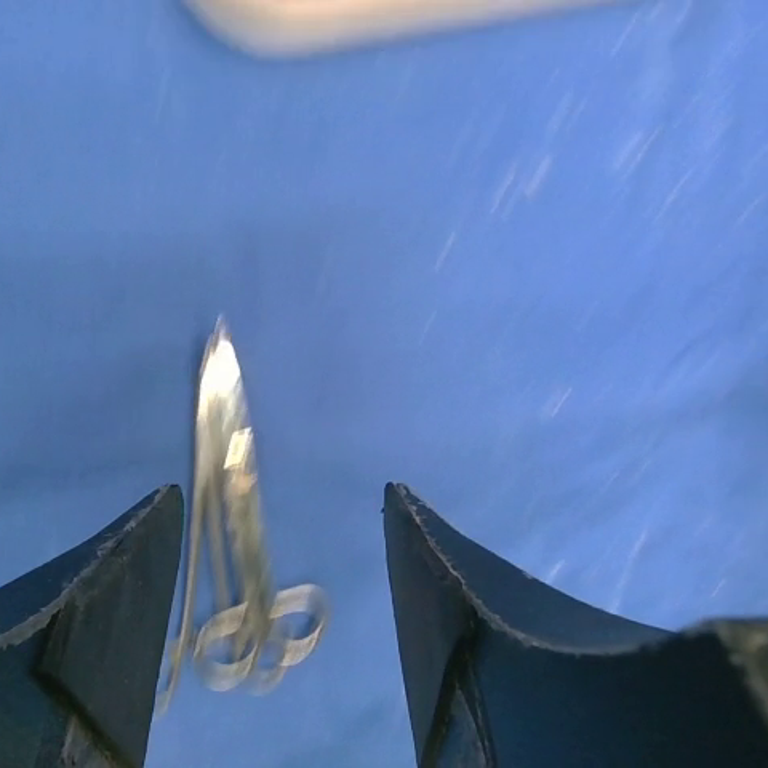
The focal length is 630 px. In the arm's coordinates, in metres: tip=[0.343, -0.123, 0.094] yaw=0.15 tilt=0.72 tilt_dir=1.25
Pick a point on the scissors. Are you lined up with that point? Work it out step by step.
Scissors: pixel (250, 632)
Where the gripper would land if it went straight down: (213, 418)
Gap right in the image ≈ 0.013 m
Gap up in the image ≈ -0.088 m
Image right, in the arm's axes = (cos(yaw), sin(yaw)) = (cos(0.15), sin(0.15)) = (0.989, 0.149)
Image up, in the arm's axes = (-sin(yaw), cos(yaw)) = (-0.149, 0.989)
Move = gap right × image right + gap up × image up = 0.013 × (0.989, 0.149) + (-0.088) × (-0.149, 0.989) = (0.026, -0.085) m
Goal = tip + move = (0.343, -0.123) + (0.026, -0.085) = (0.369, -0.208) m
Distance to move = √(0.026² + (-0.085)²) = 0.089 m
Lined up (within 0.02 m)? 0.089 ≥ 0.02, so no
